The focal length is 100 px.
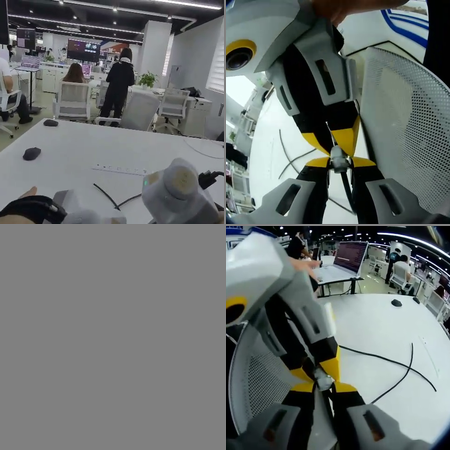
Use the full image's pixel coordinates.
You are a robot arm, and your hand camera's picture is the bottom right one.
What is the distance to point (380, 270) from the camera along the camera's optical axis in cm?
319.3

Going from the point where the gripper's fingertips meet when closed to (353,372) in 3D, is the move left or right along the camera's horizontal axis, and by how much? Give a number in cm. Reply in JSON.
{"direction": "right", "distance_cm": 6.5}

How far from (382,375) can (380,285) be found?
3.319 metres

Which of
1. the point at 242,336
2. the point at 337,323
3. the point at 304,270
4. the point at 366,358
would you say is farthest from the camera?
the point at 337,323

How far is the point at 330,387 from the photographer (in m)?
0.106

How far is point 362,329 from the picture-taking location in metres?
0.438

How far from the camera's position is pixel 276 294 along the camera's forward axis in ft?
0.224

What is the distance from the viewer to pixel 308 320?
0.262 feet

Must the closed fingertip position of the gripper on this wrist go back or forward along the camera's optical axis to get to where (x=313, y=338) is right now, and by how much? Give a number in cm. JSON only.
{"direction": "back", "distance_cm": 3.7}

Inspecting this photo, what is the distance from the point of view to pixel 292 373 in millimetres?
109

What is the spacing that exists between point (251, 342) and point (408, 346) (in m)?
0.583

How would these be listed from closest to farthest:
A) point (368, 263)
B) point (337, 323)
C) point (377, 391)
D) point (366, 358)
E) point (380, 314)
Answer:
1. point (377, 391)
2. point (366, 358)
3. point (337, 323)
4. point (380, 314)
5. point (368, 263)

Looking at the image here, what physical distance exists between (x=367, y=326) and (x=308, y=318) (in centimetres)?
41.2

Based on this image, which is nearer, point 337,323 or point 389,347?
point 389,347

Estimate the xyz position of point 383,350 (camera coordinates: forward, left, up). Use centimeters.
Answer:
(37.6, -19.0, -5.2)

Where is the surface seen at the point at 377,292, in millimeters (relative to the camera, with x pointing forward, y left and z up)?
(2332, -1105, 1222)

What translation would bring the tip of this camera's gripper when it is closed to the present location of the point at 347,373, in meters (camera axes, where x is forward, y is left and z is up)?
(0.190, -0.046, -0.054)

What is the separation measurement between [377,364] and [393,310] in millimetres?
415

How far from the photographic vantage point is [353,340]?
40.0 cm

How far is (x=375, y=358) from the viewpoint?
0.353m

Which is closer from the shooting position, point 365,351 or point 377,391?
point 377,391

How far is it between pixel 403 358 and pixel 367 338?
0.185m

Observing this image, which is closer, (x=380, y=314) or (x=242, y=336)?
(x=242, y=336)

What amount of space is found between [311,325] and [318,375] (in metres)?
0.061

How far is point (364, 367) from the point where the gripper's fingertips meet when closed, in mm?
236

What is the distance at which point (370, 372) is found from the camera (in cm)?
31.8

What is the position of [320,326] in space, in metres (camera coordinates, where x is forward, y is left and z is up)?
(0.081, 0.014, 0.009)
